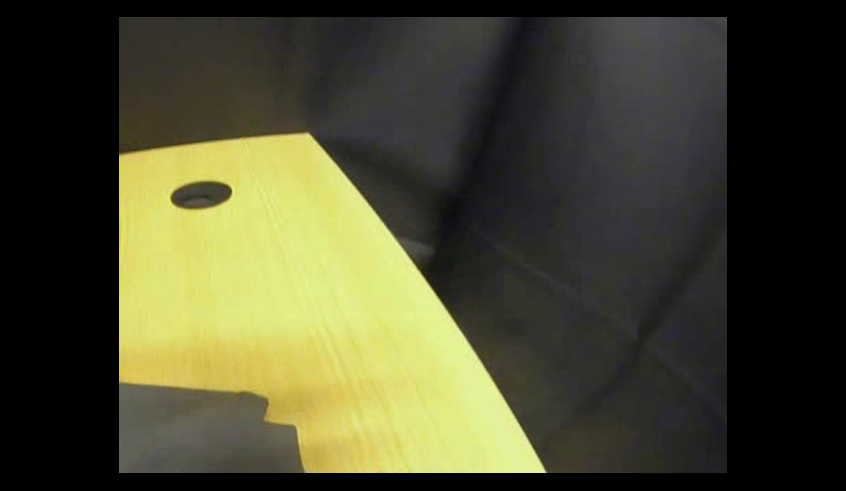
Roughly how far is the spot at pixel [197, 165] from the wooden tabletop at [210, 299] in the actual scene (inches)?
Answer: 8.5
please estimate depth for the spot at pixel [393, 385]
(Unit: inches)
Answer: 8.1
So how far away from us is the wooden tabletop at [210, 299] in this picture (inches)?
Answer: 9.0
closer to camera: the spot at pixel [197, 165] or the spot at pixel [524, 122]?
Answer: spot at pixel [197, 165]
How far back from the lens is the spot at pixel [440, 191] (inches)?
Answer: 21.1
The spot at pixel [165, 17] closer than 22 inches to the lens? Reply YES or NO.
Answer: YES
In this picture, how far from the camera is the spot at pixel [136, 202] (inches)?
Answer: 12.1
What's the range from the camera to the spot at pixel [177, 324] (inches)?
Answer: 8.1
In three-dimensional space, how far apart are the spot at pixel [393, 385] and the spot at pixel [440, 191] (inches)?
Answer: 14.3
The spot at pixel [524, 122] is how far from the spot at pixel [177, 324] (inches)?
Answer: 15.4
